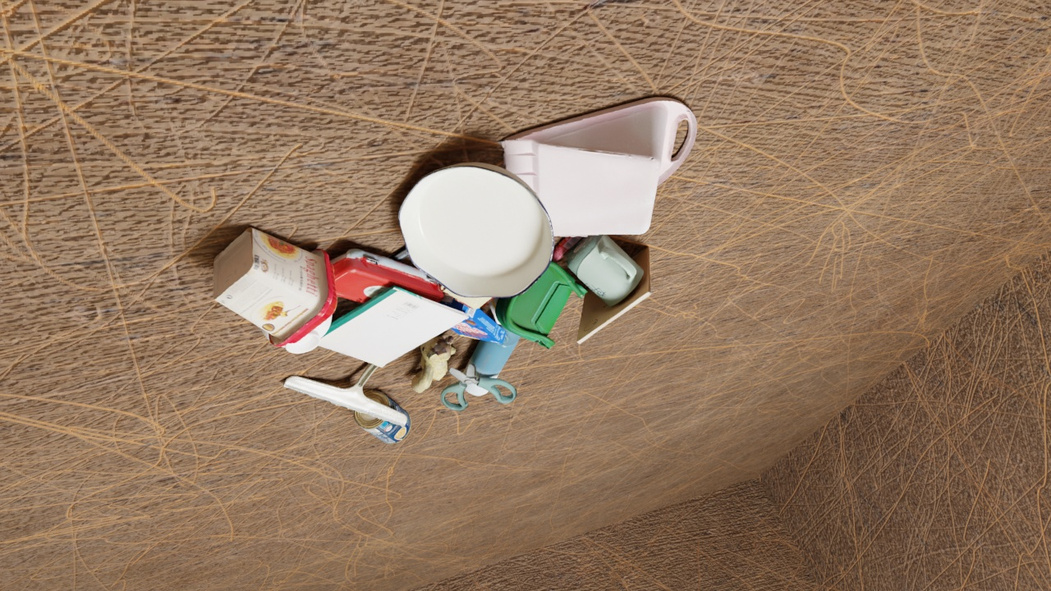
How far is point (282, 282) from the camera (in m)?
0.904
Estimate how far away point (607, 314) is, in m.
1.276
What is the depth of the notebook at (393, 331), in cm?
115.8
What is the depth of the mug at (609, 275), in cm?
120.5
